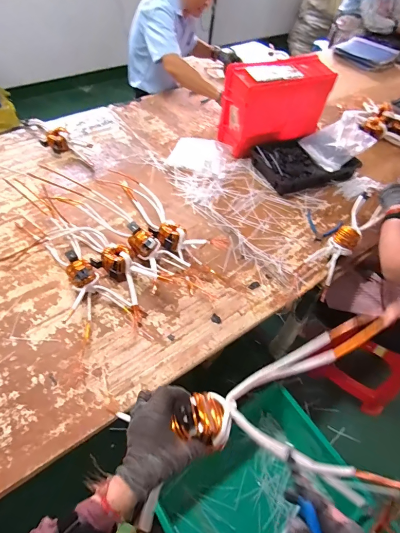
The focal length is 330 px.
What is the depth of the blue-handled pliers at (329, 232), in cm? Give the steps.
Edge pixels: (306, 213), (342, 225)
Real span parallel to the image plane ≈ 12.7 cm
Apparent span = √((342 - 306)² + (225 - 213)²) = 38 px
Distance = focal length × real span / apparent span = 330 × 12.7 / 38 = 110.3 cm
